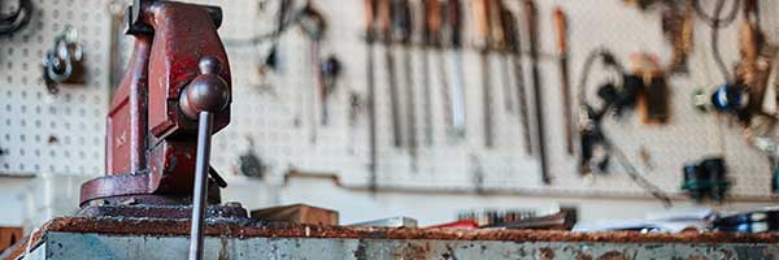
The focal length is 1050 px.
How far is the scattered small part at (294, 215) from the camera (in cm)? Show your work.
Edge pixels: (250, 210), (339, 215)
Real size across the line of sight: about 13.7 cm
Size in pixels = sqrt((339 - 250)^2 + (215 - 210)^2) = 89 px
Distance from the camera = focal length * real size / size in pixels = 1050 * 13.7 / 89 = 161.6 cm
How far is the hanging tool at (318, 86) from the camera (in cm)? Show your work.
Edge pixels: (312, 0), (313, 142)
Real size across the line of sight: about 34.8 cm
Size in pixels = sqrt((313 - 312)^2 + (142 - 0)^2) = 142 px
Distance from the camera = focal length * real size / size in pixels = 1050 * 34.8 / 142 = 257.3 cm
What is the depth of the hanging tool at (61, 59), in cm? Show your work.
Edge pixels: (66, 25), (68, 84)
Real size across the line of sight: about 12.9 cm
Size in pixels = sqrt((68 - 66)^2 + (84 - 25)^2) = 59 px
Distance from the camera = focal length * real size / size in pixels = 1050 * 12.9 / 59 = 229.6 cm
